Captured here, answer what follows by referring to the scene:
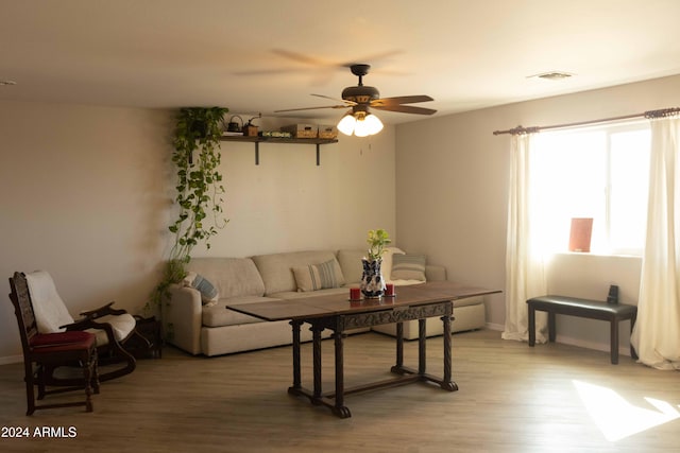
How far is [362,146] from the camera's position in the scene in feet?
25.3

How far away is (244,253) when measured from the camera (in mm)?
6883

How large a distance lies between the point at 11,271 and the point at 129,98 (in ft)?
6.16

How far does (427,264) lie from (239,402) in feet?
11.8

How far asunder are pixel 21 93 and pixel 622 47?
469cm

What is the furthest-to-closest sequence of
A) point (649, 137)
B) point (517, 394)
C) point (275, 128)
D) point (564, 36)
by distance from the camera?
point (275, 128)
point (649, 137)
point (517, 394)
point (564, 36)

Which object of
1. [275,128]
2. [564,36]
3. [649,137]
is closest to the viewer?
[564,36]

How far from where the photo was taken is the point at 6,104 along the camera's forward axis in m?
5.58

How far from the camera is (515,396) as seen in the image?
452cm

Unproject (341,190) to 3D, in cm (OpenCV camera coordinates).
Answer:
(2, -43, 757)

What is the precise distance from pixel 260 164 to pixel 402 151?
1874 mm

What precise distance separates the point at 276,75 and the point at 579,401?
3204 mm

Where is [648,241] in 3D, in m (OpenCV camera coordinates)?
(2.55, 0.12, 5.21)

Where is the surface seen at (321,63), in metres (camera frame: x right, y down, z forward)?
(-0.13, -1.12, 4.34)

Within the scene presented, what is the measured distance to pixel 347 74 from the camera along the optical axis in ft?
15.6

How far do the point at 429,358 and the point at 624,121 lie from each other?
2678 mm

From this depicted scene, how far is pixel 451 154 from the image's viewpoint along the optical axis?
7.13m

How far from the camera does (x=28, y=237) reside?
5.71m

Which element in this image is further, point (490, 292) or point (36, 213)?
point (36, 213)

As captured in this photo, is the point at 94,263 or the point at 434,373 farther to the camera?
the point at 94,263

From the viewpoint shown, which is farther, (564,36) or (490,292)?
(490,292)

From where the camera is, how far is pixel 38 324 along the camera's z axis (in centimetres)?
455

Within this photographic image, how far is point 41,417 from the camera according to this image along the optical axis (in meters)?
4.21
